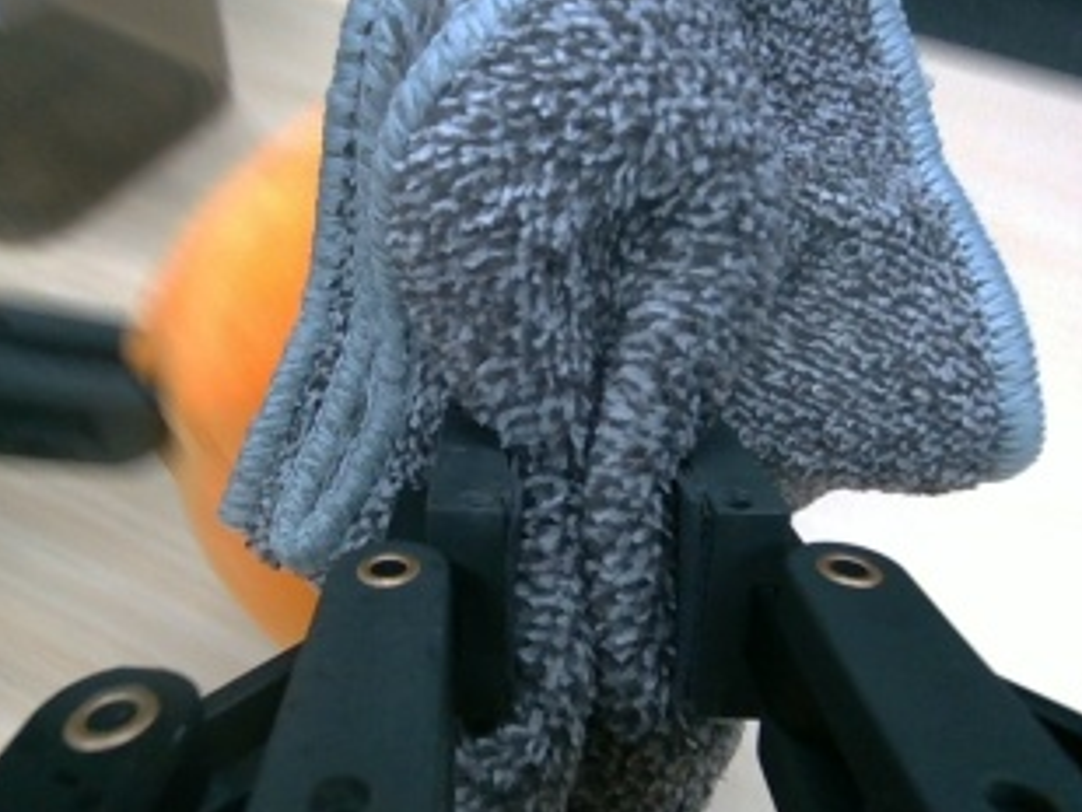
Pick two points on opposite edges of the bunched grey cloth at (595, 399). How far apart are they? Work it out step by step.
True size ≈ 9.3 cm
Endpoints: (267, 399), (1041, 399)
Size in the image = 1041 - 267 = 774 px
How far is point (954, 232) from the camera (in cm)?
8.6
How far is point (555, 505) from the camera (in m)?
0.083
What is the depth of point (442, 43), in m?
0.076
